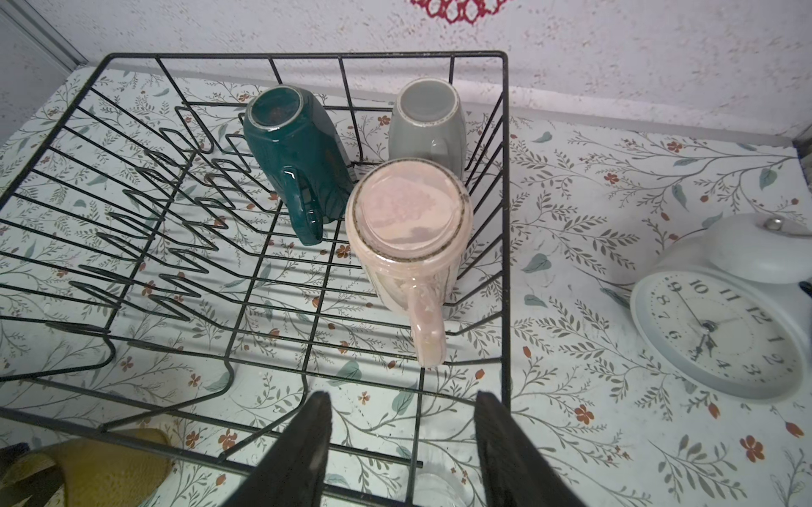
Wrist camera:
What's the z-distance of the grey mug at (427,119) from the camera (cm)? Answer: about 23.4 centimeters
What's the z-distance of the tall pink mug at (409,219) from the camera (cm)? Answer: about 18.1 centimeters
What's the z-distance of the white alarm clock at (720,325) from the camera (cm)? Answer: about 20.8 centimeters
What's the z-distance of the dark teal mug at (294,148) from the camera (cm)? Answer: about 23.8 centimeters
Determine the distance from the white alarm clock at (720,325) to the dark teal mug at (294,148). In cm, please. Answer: about 35.1 centimeters
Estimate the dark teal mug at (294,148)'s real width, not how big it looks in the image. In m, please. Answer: about 0.074 meters
